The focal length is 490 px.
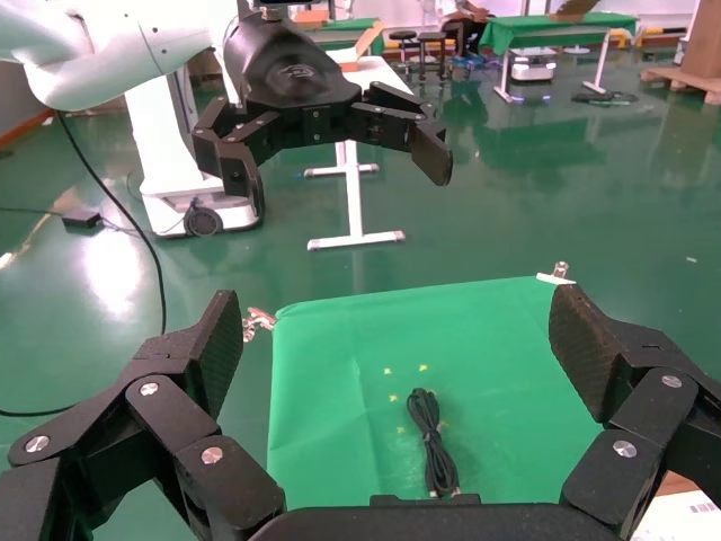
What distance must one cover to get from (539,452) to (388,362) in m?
0.266

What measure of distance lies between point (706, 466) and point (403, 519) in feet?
0.225

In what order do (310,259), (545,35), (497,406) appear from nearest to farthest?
(497,406) < (310,259) < (545,35)

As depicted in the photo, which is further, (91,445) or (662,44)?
(662,44)

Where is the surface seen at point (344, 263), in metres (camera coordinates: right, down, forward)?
(-0.050, -0.022, 1.507)

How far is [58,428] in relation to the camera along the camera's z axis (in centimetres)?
9.0

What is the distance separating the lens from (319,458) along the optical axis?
65.8cm

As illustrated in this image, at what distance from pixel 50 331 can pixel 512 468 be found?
122.4cm

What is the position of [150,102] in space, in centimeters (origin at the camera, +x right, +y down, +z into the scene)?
(-64.8, -52.0, 151.7)

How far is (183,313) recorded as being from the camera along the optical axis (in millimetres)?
1305

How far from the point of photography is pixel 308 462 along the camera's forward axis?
25.64 inches

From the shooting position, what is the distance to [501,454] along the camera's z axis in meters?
0.656

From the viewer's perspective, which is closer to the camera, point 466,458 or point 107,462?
point 107,462

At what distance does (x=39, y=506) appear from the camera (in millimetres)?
73

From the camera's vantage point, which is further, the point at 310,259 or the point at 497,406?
the point at 310,259

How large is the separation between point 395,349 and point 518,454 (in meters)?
0.262

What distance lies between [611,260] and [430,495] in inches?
42.56

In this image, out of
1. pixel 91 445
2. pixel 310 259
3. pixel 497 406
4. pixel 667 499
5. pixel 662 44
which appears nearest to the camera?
pixel 91 445

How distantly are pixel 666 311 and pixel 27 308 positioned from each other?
172.4 cm

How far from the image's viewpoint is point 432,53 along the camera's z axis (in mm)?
3703

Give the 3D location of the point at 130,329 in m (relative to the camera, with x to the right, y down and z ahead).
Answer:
(-0.609, 0.156, 1.295)

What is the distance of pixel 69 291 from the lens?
1469 millimetres

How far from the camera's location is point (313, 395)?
0.754m
